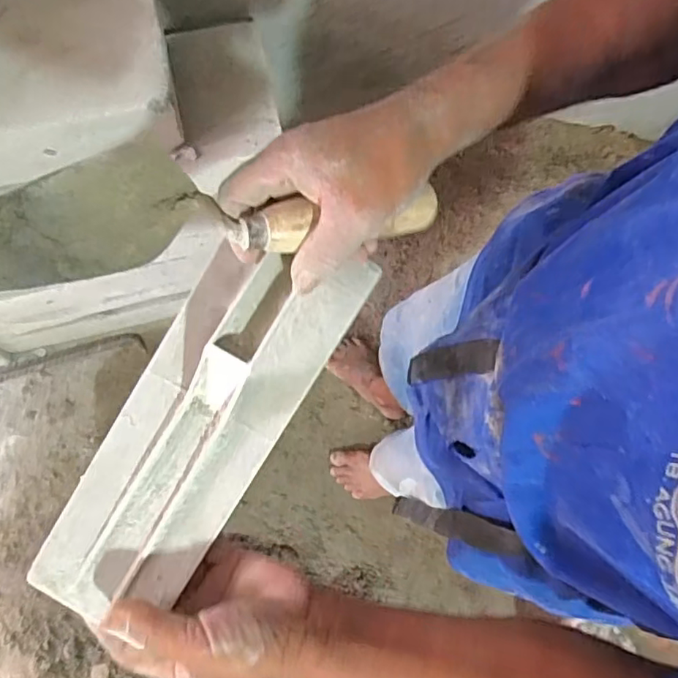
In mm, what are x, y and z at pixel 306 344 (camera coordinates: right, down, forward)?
(-24, 5, 410)

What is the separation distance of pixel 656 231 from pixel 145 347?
1121 millimetres

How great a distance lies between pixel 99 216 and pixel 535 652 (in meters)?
0.352

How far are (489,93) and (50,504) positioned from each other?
3.966 ft

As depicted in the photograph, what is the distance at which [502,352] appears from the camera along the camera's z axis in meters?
0.375

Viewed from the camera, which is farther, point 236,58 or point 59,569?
point 236,58

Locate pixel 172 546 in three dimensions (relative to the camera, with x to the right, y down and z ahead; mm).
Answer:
(-106, 133, 360)

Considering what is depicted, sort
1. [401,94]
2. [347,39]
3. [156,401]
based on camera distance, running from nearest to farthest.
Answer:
[401,94]
[156,401]
[347,39]

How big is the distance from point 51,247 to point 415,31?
82.4cm

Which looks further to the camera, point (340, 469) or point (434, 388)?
point (340, 469)

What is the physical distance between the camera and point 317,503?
125.4 cm

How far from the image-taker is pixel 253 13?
2.665 feet

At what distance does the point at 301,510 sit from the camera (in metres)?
1.206

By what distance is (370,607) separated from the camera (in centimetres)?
36.2

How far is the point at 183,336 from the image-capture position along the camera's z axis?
0.396m

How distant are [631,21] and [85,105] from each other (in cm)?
52.6

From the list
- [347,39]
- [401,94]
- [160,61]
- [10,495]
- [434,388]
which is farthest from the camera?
[10,495]

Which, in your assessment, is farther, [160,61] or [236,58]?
[236,58]

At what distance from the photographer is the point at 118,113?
2.060ft

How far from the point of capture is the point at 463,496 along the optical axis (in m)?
0.493

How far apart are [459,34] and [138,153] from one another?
84.0 cm

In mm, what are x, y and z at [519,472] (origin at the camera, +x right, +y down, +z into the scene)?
(110, 83, 369)

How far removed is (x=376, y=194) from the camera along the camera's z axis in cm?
32.3
